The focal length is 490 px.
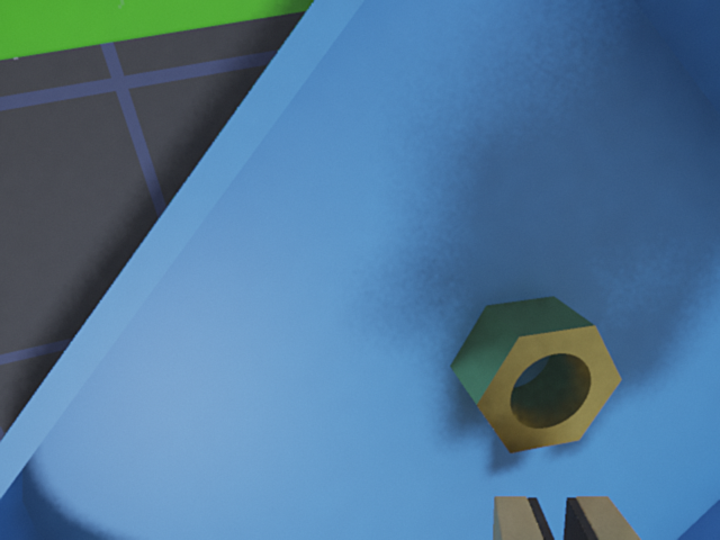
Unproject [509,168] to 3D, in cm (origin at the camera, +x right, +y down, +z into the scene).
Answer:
(3.4, -2.3, 11.2)

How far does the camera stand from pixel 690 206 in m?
0.125

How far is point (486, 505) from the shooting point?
14.9cm

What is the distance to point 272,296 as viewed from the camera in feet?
0.365

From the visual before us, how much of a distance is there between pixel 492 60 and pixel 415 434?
0.309 feet

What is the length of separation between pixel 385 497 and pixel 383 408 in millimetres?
30

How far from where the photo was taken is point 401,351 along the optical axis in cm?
12.3

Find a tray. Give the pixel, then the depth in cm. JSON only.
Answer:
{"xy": [390, 280], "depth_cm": 11.6}

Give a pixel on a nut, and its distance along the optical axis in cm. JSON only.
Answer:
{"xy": [554, 389], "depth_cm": 12.8}

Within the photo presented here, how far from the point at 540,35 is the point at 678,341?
0.312 ft

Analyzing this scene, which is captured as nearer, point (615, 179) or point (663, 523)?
point (615, 179)

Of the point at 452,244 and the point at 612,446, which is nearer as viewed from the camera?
the point at 452,244

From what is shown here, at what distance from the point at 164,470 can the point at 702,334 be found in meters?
0.151

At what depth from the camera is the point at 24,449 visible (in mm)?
88

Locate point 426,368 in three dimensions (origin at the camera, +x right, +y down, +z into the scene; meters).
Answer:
(0.017, 0.025, 0.127)

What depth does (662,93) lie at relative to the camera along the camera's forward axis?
11.3cm

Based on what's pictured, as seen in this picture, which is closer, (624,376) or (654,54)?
(654,54)

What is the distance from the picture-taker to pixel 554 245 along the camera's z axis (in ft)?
0.398

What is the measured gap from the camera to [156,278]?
0.270 feet
